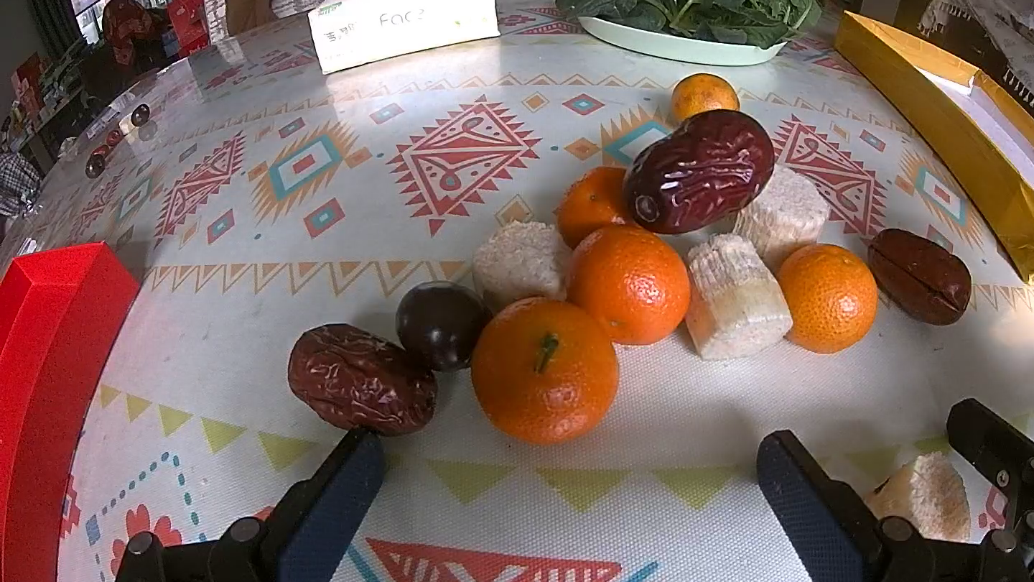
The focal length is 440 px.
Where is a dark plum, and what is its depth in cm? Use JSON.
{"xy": [442, 325], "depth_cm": 10.7}
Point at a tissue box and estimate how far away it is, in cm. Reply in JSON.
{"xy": [406, 19], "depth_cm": 24.8}
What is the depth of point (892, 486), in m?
0.085
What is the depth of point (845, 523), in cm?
6.4
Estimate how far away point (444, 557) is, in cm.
9.5
